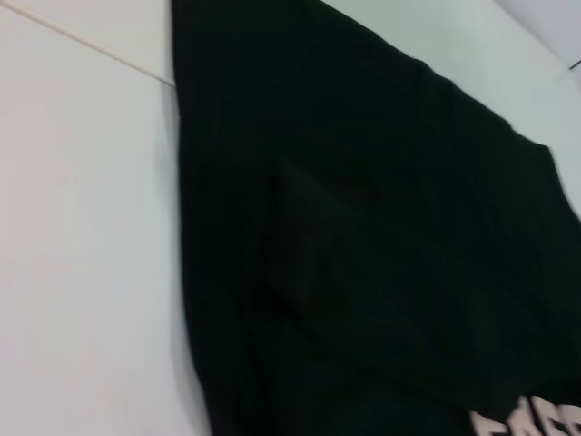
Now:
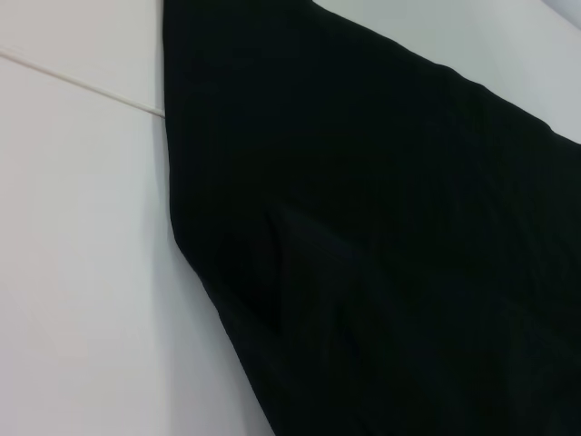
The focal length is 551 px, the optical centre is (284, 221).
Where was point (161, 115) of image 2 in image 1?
[169, 84]
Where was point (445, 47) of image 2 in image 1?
[419, 44]
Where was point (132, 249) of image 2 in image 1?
[150, 201]
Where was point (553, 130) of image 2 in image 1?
[514, 129]
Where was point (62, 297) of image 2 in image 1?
[91, 238]
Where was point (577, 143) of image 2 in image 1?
[534, 141]
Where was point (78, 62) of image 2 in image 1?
[97, 29]
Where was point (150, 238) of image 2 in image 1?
[165, 193]
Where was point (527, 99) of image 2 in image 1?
[491, 98]
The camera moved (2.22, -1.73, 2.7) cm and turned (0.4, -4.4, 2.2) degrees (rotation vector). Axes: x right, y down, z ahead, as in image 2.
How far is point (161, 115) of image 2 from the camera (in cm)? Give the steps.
Same point in image 1: (169, 84)
Lens distortion: small
Corrected for the turn = (169, 84) rotated by (-0.4, 4.4, -2.2) degrees = (208, 94)
Shift in x = 208 - 161 = 47 px
Pixels from centre = 208 - 284 = -76 px
Depth = (focal length × move right - pixels from centre × move ahead) / shift = (551 × 2.22 - (-76) × 2.7) / 47 = (1223.22 - (-205.2)) / 47 = 1428.42 / 47 = 30.4 cm
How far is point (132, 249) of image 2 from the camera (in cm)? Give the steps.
Same point in image 1: (150, 201)
Lens distortion: small
Corrected for the turn = (150, 201) rotated by (-0.4, 4.4, -2.2) degrees = (194, 209)
Shift in x = 194 - 132 = 62 px
Pixels from centre = 194 - 284 = -90 px
Depth = (focal length × move right - pixels from centre × move ahead) / shift = (551 × 2.22 - (-90) × 2.7) / 62 = (1223.22 - (-243)) / 62 = 1466.22 / 62 = 23.6 cm
